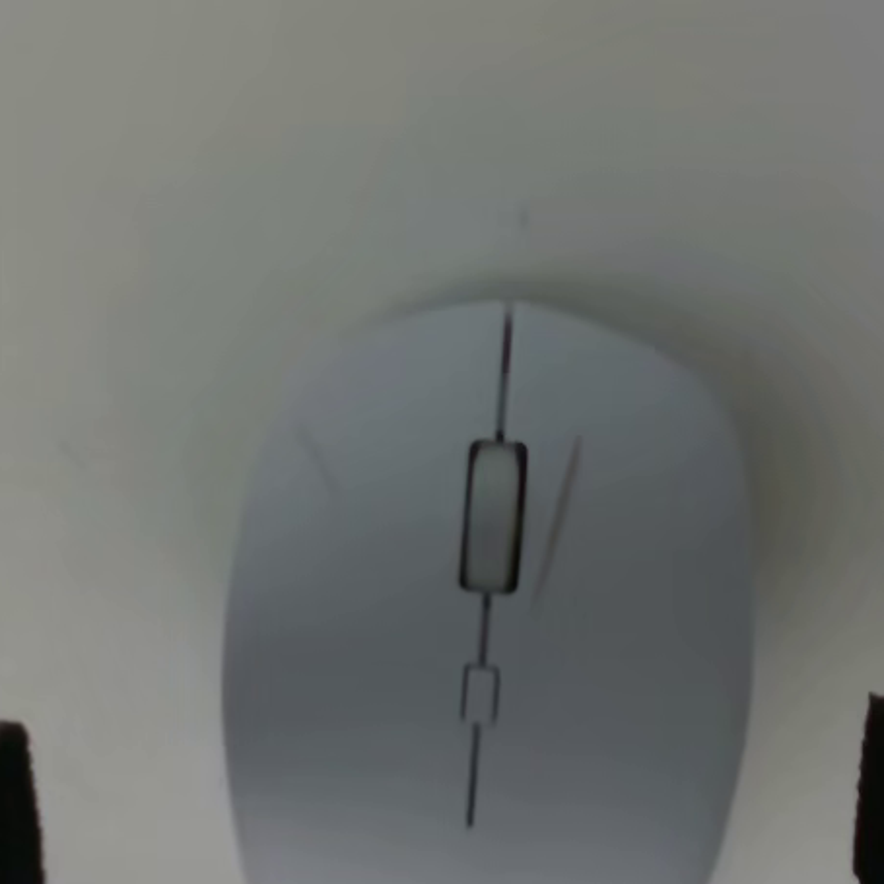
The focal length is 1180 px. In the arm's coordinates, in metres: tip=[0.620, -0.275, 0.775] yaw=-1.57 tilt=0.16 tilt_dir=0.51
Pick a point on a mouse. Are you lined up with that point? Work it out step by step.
Mouse: at (486, 622)
Where the gripper would land: (438, 712)
Offset right in the image ≈ 0.005 m
Offset up in the image ≈ 0.011 m
Image right, in the arm's axes = (cos(yaw), sin(yaw)) = (cos(-1.57), sin(-1.57)) = (0.001, -1.000)
Image up, in the arm's axes = (-sin(yaw), cos(yaw)) = (1.000, 0.001)
Move = offset right × image right + offset up × image up = 0.005 × (0.001, -1.000) + 0.011 × (1.000, 0.001) = (0.011, -0.005) m
Target = tip + move = (0.620, -0.275) + (0.011, -0.005) = (0.631, -0.280) m
Distance to move = √(0.011² + (-0.005)²) = 0.012 m
Lined up (within 0.02 m)? 0.012 < 0.02, so yes
